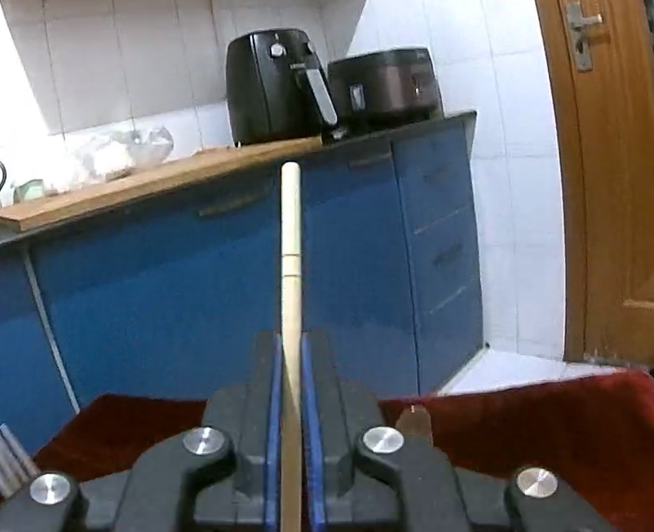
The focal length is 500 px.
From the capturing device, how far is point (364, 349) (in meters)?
1.172

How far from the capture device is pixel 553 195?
132.7 centimetres

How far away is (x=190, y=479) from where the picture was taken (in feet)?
0.238

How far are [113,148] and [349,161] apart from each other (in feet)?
1.627

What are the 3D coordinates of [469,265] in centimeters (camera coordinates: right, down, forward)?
(44.2, 0.4, 151.3)

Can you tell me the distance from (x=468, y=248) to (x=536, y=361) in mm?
445

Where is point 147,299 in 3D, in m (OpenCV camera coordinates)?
(-0.283, 0.057, 0.757)

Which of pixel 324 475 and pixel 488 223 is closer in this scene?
pixel 324 475

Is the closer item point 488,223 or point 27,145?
point 27,145

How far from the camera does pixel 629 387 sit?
0.372 metres

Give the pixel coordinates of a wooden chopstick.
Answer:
(289, 254)

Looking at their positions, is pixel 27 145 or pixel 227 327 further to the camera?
pixel 27 145

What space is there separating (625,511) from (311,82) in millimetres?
1069

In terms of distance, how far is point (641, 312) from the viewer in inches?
48.34

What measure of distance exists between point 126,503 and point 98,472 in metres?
0.396

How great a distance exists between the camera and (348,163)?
1062mm

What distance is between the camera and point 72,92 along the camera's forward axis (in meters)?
1.063

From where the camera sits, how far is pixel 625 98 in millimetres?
1082
